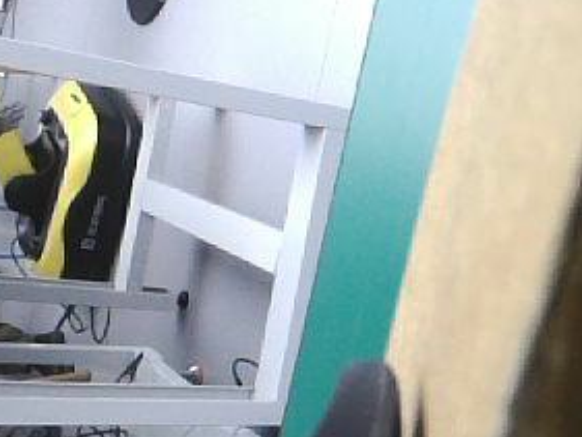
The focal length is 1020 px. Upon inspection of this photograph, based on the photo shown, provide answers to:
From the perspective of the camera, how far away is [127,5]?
280.9 centimetres

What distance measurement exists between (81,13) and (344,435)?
10.515 ft

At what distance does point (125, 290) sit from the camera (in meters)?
2.346

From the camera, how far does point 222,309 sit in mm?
2156

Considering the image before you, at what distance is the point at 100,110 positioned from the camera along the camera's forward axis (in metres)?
2.566

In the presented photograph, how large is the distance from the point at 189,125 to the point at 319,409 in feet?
6.523

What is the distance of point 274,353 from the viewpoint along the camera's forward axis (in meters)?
1.692

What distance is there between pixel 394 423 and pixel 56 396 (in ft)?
5.208

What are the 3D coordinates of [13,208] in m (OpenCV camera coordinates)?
(-0.713, -0.030, 2.776)

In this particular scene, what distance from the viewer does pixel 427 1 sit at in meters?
0.448

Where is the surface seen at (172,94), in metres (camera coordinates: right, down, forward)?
(-0.164, -0.175, 1.454)

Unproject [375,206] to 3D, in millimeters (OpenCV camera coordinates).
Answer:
(38, -5, 454)

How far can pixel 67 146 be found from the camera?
2.656m

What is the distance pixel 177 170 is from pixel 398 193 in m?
2.016

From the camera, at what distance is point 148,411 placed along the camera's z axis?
168.6cm

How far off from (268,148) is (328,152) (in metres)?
0.481

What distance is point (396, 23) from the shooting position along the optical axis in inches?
18.40
